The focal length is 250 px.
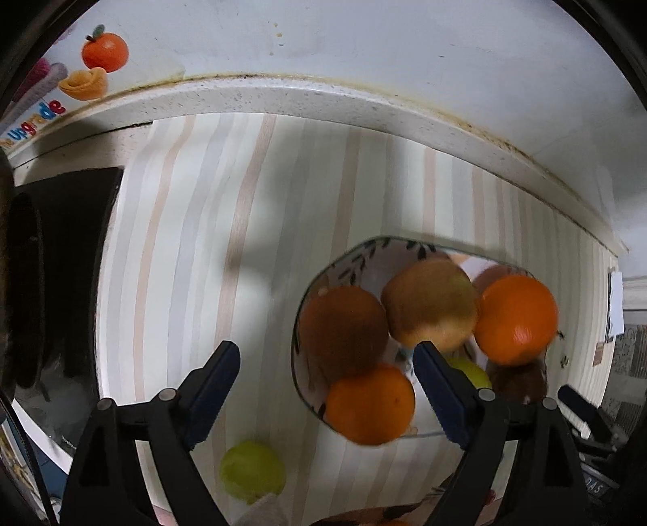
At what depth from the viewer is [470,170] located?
0.734 ft

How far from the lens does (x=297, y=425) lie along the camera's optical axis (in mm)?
185

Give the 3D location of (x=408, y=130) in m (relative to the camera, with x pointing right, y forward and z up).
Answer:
(0.080, 0.202, 0.140)

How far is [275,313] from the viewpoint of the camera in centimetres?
19.1

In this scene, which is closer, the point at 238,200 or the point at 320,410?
the point at 320,410

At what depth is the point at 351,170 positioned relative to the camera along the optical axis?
20.7cm

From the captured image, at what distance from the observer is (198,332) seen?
182mm

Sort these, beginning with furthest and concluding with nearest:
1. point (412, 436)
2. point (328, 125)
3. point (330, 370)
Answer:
point (328, 125) → point (412, 436) → point (330, 370)

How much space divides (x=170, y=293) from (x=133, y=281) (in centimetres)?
4.5

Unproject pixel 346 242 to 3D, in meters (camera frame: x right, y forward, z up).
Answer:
(0.017, 0.202, 0.026)

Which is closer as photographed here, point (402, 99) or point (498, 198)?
point (402, 99)

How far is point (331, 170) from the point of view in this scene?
0.205m

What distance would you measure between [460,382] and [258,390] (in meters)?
0.161

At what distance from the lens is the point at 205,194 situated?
19.0cm

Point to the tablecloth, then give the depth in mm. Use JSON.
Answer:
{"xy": [202, 243], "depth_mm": 188}

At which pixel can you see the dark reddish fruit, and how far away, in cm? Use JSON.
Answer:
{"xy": [341, 332], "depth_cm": 13.3}

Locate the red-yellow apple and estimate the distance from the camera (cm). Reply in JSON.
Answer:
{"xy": [430, 304], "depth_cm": 13.9}

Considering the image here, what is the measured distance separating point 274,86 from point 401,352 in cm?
25.0

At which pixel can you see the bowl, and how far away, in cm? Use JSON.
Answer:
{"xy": [356, 259], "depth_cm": 17.7}

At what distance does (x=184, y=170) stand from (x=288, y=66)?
0.131 metres

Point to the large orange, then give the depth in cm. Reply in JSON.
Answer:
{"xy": [515, 320], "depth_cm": 14.0}

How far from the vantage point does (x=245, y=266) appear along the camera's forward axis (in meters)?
0.191
